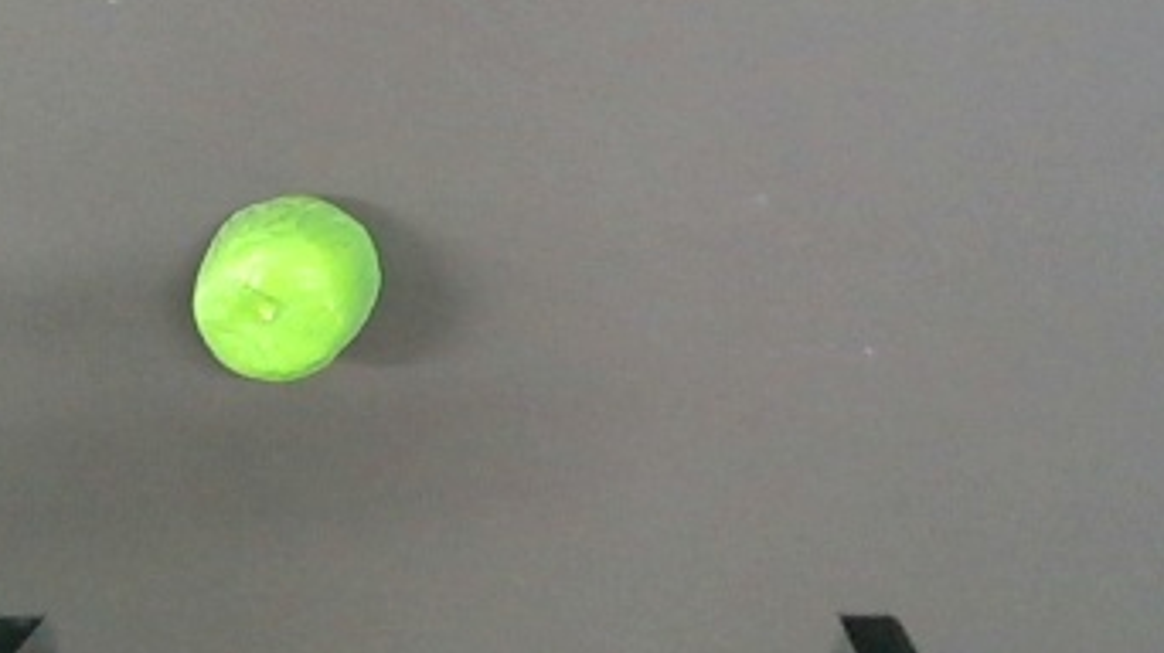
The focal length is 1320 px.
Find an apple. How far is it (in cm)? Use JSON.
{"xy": [287, 290], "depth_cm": 52.6}
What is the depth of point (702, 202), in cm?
58.0
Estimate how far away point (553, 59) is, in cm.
56.6
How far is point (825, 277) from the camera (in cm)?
58.7
